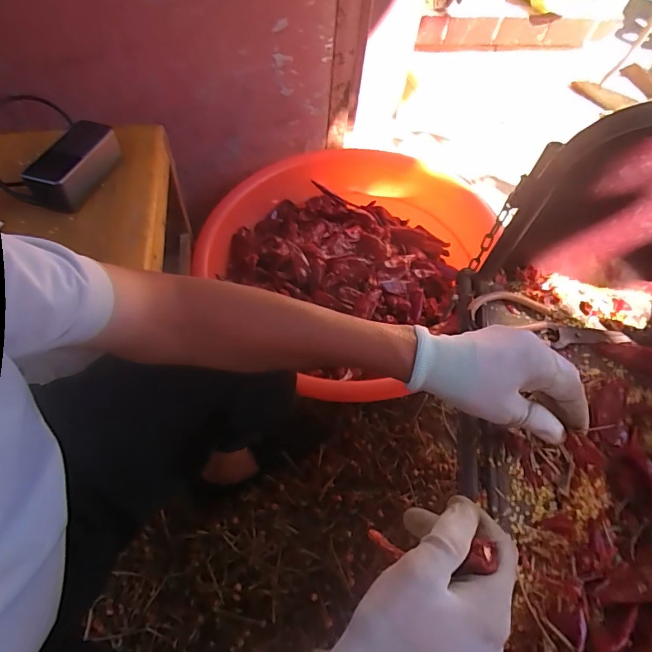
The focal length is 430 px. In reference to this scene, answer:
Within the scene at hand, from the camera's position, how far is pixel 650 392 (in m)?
0.447

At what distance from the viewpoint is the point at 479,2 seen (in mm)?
1116

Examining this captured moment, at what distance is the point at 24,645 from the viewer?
323 mm

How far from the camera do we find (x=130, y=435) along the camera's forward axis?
539 millimetres

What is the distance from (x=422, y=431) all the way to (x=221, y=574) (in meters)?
0.433

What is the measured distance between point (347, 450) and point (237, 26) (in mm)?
773

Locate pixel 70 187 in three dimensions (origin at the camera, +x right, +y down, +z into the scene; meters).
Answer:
(-0.321, -0.174, 0.537)

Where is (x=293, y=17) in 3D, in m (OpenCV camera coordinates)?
(-0.057, -0.543, 0.752)

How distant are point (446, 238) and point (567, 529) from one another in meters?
0.703

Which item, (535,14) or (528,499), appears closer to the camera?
(528,499)

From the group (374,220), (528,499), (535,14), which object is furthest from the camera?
(535,14)

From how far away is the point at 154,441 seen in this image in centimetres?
55.2

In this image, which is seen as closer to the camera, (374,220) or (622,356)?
(622,356)

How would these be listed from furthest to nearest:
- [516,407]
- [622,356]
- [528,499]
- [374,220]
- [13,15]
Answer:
1. [374,220]
2. [13,15]
3. [622,356]
4. [528,499]
5. [516,407]

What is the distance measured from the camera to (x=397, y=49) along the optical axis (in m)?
1.078

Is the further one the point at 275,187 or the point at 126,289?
the point at 275,187

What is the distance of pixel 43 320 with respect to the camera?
10.52 inches

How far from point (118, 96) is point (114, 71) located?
3.8 centimetres

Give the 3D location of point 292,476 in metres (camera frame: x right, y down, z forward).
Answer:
(-0.058, 0.263, 0.748)

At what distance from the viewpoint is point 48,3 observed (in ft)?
2.003

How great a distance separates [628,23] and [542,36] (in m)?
0.991

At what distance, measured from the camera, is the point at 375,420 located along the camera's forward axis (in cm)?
86.4

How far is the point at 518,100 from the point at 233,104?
50.84 inches
